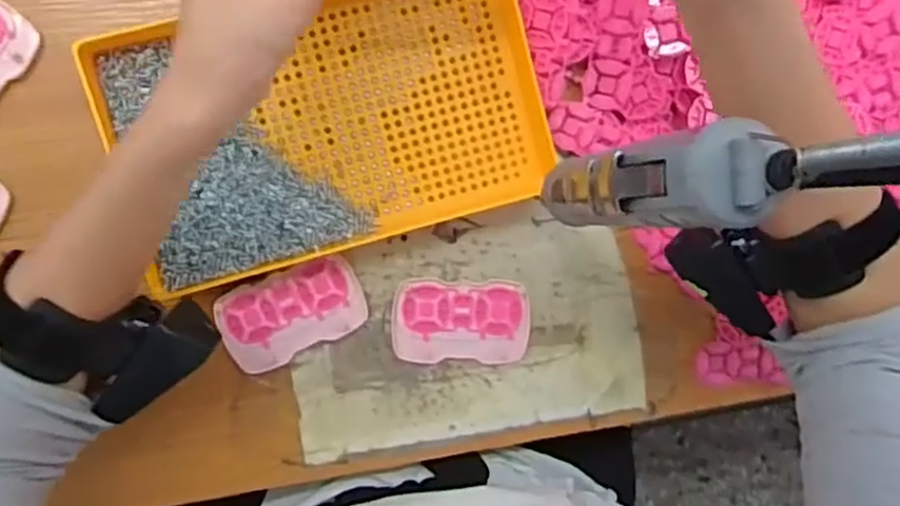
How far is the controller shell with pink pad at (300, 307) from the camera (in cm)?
44.9
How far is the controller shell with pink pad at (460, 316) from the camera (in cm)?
46.2
